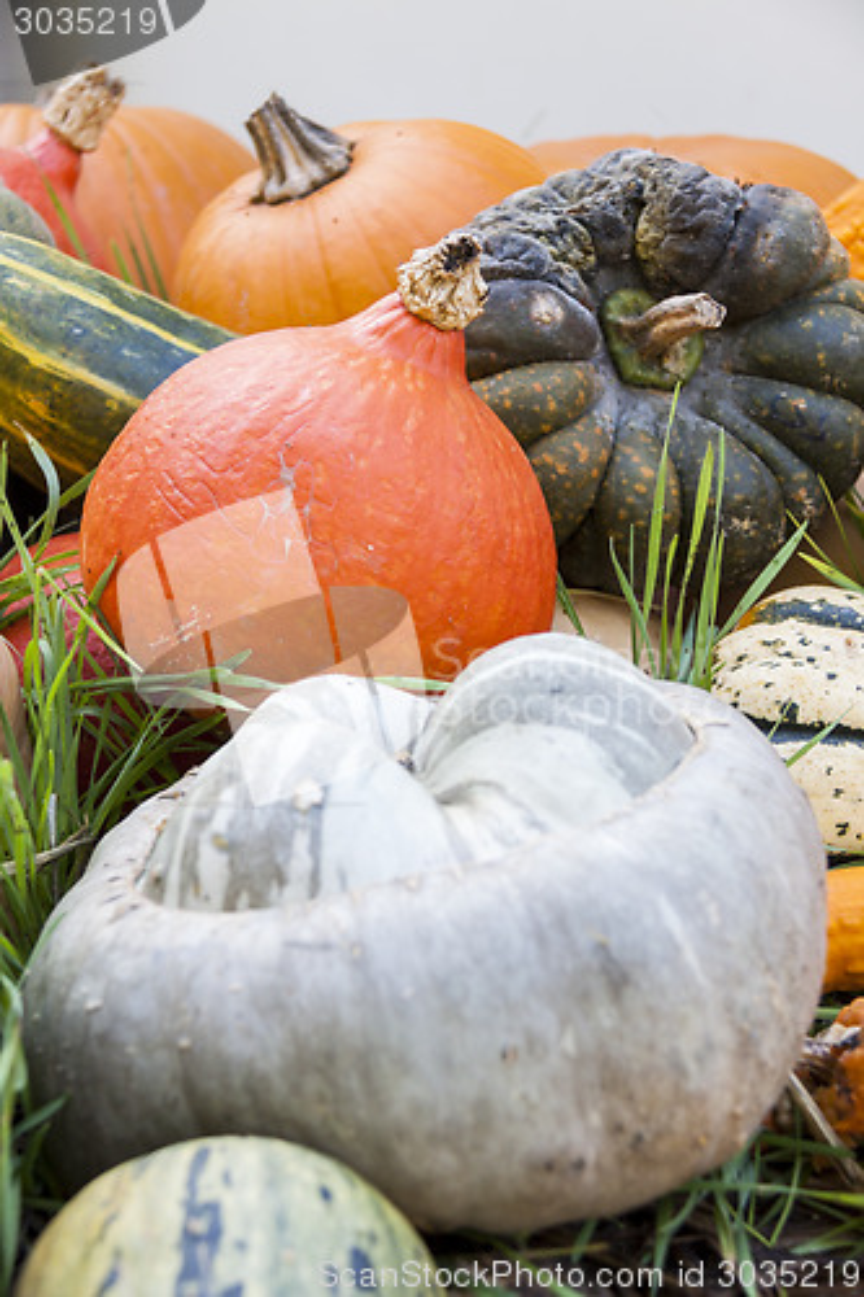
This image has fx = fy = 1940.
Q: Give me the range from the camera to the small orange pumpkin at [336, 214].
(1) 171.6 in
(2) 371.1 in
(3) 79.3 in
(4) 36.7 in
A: (4)
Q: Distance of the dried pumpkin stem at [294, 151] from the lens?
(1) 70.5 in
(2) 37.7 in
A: (2)
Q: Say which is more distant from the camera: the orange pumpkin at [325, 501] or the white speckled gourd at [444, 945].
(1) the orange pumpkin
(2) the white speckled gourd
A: (1)
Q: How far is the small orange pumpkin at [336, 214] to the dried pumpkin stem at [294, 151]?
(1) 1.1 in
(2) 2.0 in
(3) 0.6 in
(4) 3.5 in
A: (2)
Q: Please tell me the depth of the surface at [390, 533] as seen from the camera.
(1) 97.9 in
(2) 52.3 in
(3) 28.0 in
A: (3)
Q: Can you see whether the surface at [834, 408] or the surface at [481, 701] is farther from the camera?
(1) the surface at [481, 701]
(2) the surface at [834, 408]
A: (2)
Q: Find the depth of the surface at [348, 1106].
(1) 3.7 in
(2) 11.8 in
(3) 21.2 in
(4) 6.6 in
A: (3)
